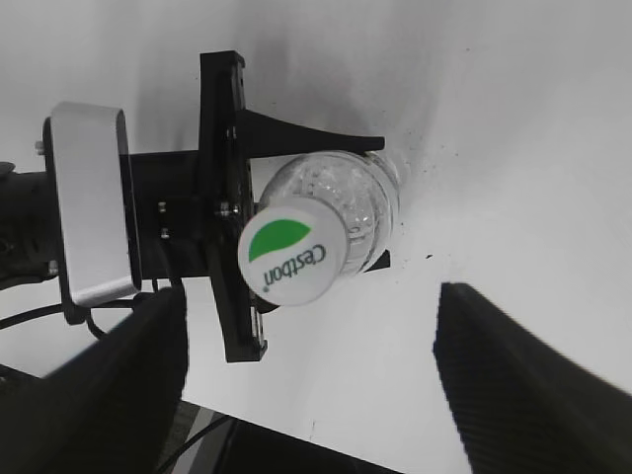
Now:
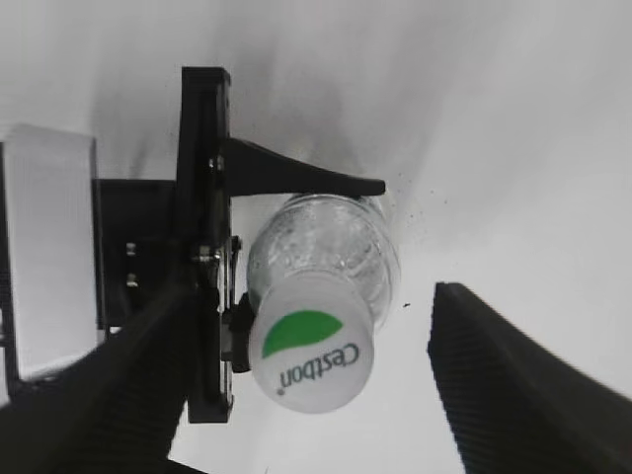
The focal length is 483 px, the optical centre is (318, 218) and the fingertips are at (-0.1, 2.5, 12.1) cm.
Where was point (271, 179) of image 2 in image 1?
[277, 141]
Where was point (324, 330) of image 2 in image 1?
[296, 234]
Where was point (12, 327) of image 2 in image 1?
[64, 261]
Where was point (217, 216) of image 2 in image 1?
[237, 178]
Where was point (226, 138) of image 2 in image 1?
[239, 111]
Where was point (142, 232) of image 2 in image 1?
[170, 192]
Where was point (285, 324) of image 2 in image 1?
[265, 231]
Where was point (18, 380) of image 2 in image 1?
[70, 301]
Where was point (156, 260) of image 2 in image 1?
[183, 215]
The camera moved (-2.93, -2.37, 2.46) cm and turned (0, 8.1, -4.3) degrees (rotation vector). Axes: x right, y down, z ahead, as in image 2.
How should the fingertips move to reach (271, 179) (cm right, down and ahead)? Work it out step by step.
Same point in image 1: (277, 141)
Lens distortion: small
Without the rotation = (277, 141) rotated by (0, -8.1, 4.3) degrees = (213, 134)
Shift in x = 213 - 271 = -58 px
Pixels from centre = 213 - 318 = -105 px
Depth = (focal length × move right - pixels from centre × move ahead) / shift = (483 × (-2.93) - (-105) × 2.46) / (-58) = (-1415.19 - (-258.3)) / (-58) = -1156.89 / (-58) = 19.9 cm
Right of the camera = (x - centre x) × depth / focal length = (271 - 318) × 19.9 / 483 = -1.9 cm
Down from the camera = (y - centre y) × depth / focal length = (179 - 218) × 19.9 / 483 = -1.6 cm
Offset = (right, down, depth) - fingertips = (-1.9, -1.6, 19.9) - (-0.1, 2.5, 12.1) = (-1.8, -4.1, 7.8) cm
Between the fingers? no
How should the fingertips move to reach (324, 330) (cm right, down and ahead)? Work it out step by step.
Same point in image 1: (296, 234)
Lens distortion: small
Without the rotation = (296, 234) rotated by (0, -8.1, 4.3) degrees = (226, 230)
Shift in y = 230 - 330 = -100 px
Pixels from centre = 230 - 218 = 12 px
Depth = (focal length × move down - pixels from centre × move ahead) / shift = (483 × (-2.37) - 12 × 2.46) / (-100) = (-1144.71 - 29.52) / (-100) = -1174.23 / (-100) = 11.7 cm
Right of the camera = (x - centre x) × depth / focal length = (324 - 318) × 11.7 / 483 = 0.1 cm
Down from the camera = (y - centre y) × depth / focal length = (330 - 218) × 11.7 / 483 = 2.7 cm
Offset = (right, down, depth) - fingertips = (0.1, 2.7, 11.7) - (-0.1, 2.5, 12.1) = (0.2, 0.2, -0.4) cm
Between the fingers? yes
